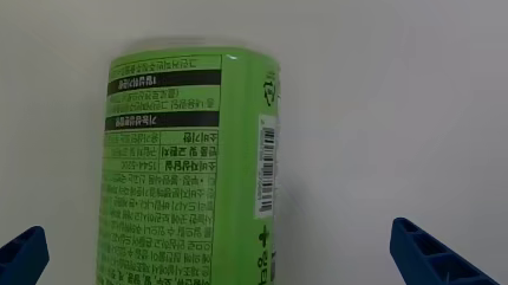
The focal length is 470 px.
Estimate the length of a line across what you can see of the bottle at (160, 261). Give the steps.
Physical size ~ 6.0 cm
Edge pixels: (98, 259), (275, 266)
Apparent size = sqrt((275 - 98)**2 + (266 - 259)**2) = 177 px
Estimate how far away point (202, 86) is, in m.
0.145
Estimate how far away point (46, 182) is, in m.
0.201
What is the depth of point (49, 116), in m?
0.205
